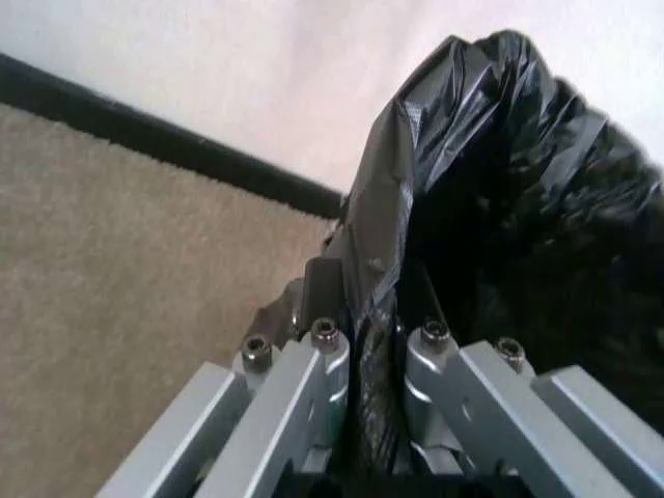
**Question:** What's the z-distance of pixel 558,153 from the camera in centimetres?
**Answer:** 17

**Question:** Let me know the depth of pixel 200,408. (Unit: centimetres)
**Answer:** 7

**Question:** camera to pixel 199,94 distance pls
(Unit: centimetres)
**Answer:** 41

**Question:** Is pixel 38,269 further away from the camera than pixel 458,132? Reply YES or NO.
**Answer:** YES.

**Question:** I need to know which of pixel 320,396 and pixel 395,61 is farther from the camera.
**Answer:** pixel 395,61

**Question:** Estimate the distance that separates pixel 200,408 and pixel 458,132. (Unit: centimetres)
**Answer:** 13

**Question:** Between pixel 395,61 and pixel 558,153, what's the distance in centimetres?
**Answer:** 29

